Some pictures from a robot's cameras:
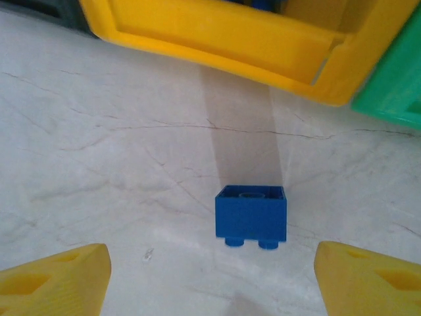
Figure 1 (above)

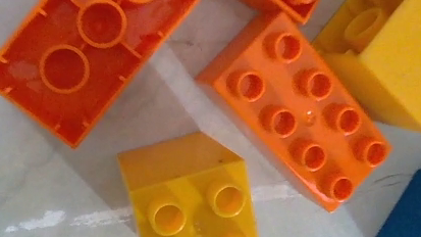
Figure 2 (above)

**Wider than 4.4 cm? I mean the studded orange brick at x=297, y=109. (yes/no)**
no

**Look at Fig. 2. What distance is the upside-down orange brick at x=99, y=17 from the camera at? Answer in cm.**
10.9 cm

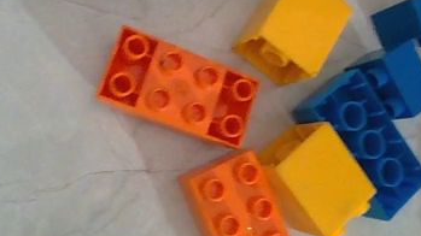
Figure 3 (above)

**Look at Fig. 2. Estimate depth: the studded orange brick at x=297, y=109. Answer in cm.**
12.7 cm

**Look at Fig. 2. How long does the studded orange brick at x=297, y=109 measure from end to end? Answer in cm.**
6.5 cm

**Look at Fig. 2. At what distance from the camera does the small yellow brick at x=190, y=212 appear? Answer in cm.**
10.4 cm

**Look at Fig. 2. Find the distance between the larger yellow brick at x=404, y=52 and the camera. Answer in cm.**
11.6 cm

